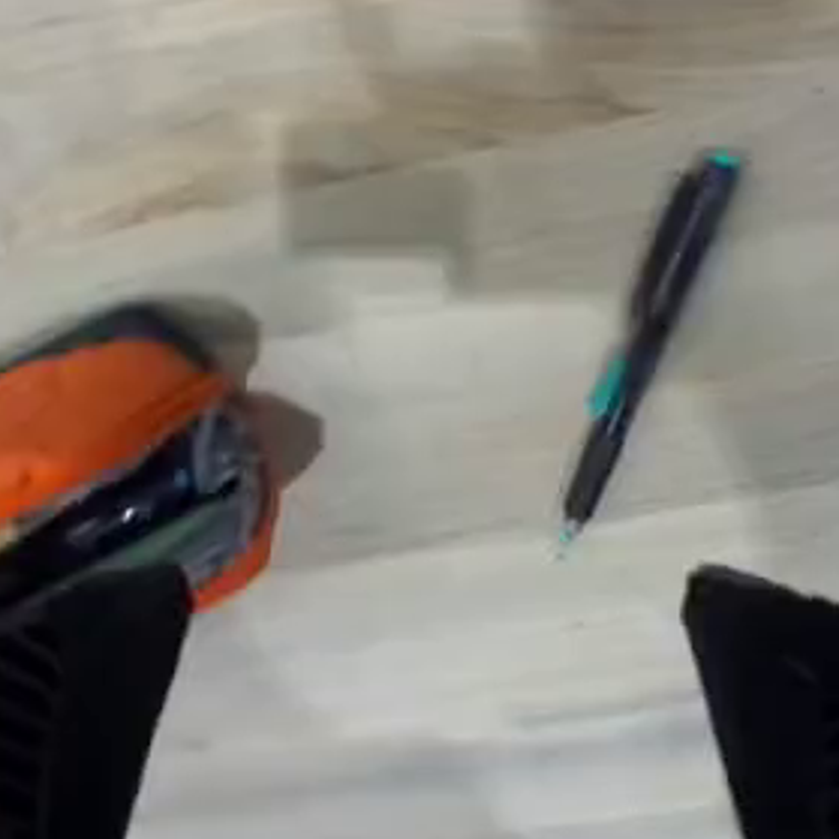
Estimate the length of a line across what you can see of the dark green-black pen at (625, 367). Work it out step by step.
Physical span ≈ 13.0 cm
Edges: (563, 511), (722, 147)
Span in pixels = √((722 − 563)² + (511 − 147)²) = 397 px
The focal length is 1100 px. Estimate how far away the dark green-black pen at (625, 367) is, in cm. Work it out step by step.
Distance = focal length × physical span ÷ span in pixels = 1100 × 13.0 ÷ 397 = 36.0 cm
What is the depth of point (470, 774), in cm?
46.1
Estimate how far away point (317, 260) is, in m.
0.35
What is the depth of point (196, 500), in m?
0.35
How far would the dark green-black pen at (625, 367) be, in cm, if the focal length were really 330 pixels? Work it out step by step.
Distance = focal length × physical span ÷ span in pixels = 330 × 13.0 ÷ 397 = 10.8 cm
